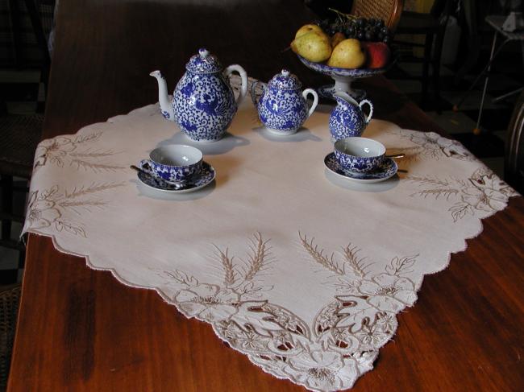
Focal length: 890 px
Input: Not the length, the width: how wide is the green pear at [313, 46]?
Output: 0.07 m
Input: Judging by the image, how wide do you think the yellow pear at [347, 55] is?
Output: 0.06 m
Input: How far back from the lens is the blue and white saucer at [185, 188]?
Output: 1.64 m
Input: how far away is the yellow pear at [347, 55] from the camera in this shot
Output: 1.97 m
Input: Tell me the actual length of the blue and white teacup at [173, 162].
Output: 0.12 m
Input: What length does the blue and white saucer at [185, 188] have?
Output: 0.13 m
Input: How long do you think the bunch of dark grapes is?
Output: 0.17 m
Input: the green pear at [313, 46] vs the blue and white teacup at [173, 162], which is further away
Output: The green pear
